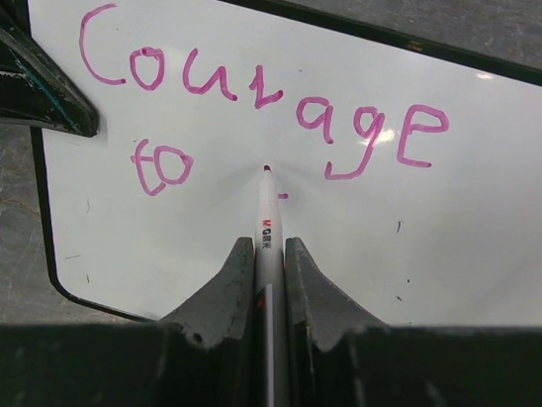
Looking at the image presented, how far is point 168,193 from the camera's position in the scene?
225 millimetres

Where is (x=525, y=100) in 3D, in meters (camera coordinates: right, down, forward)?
(0.104, -0.042, 0.172)

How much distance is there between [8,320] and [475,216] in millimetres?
307

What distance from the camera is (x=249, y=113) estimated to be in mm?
195

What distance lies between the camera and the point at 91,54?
192 mm

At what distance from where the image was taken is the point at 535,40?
1.251 ft

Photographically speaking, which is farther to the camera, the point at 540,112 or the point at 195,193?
the point at 195,193

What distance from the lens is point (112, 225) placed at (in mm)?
244

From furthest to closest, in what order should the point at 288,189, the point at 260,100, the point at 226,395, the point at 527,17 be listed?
the point at 527,17 > the point at 288,189 > the point at 260,100 > the point at 226,395

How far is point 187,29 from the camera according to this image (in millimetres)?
180

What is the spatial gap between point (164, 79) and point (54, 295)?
19.6 centimetres

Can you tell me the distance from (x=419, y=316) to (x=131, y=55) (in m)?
0.203

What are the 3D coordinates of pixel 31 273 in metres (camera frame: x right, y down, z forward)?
(-0.173, 0.050, 0.308)

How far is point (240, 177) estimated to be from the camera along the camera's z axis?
0.698 feet

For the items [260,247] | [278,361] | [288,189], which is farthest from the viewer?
[288,189]

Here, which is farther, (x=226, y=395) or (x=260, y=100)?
(x=260, y=100)

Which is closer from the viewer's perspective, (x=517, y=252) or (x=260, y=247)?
(x=260, y=247)

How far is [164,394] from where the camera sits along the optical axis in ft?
0.126

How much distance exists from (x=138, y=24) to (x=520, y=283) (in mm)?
224

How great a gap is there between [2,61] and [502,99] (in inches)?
8.56

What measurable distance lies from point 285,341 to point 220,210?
0.441ft

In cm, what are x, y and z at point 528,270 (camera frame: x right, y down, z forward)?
(13.1, 3.4, 21.4)

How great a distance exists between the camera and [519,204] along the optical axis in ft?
0.644
